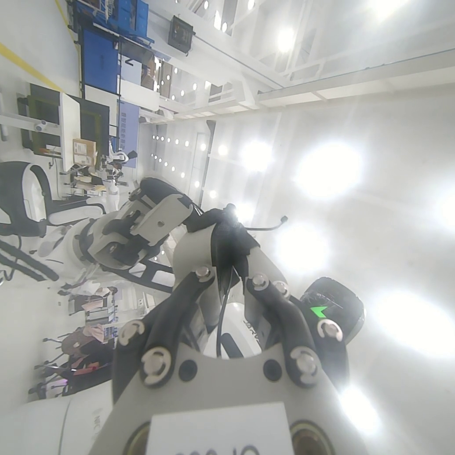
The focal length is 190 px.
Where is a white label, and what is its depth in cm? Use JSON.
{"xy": [252, 434], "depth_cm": 5.1}
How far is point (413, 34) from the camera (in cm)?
285.9
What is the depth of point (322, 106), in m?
4.116
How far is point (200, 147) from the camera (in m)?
6.700
